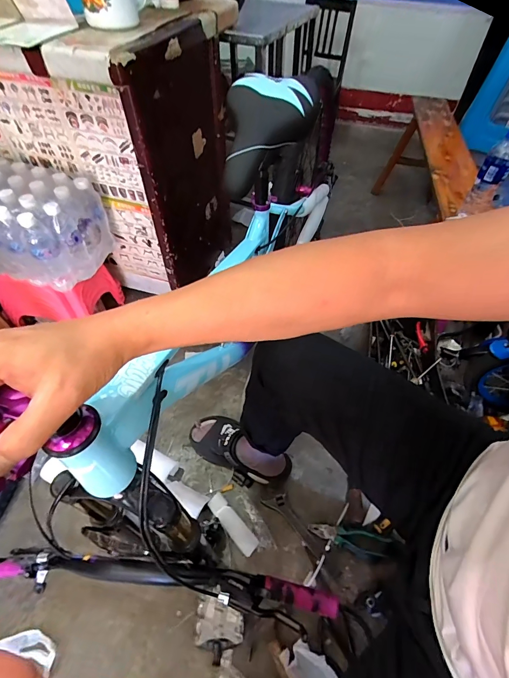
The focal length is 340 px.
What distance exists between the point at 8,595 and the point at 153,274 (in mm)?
864

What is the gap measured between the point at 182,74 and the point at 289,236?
24.12 inches

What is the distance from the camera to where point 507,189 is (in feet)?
4.502

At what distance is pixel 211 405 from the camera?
100.6cm

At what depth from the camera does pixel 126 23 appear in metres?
0.620

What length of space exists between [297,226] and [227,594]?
103.0cm

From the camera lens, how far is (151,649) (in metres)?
0.712

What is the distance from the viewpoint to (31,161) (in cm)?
91.5

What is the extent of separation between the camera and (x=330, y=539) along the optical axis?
0.793 meters

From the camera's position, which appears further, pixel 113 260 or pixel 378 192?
pixel 378 192

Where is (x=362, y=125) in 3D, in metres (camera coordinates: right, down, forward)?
(0.790, -1.563, 2.364)

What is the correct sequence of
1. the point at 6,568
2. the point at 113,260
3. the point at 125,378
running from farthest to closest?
the point at 113,260 → the point at 6,568 → the point at 125,378

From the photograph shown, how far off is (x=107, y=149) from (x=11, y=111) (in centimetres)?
24.5

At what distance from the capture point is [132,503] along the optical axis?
1.392ft

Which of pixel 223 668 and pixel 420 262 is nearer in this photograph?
pixel 420 262

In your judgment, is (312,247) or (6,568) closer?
(312,247)

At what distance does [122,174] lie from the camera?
85.9cm

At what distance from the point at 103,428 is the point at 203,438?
1.863 feet

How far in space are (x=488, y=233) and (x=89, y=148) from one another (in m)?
0.909

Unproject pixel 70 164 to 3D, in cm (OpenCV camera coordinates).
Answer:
(-47.7, -45.8, 88.7)

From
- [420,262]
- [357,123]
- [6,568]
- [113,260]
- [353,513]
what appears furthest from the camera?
[357,123]

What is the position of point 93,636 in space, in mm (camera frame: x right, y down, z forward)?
(-321, 594, 729)

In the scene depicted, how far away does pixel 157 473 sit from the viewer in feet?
2.899
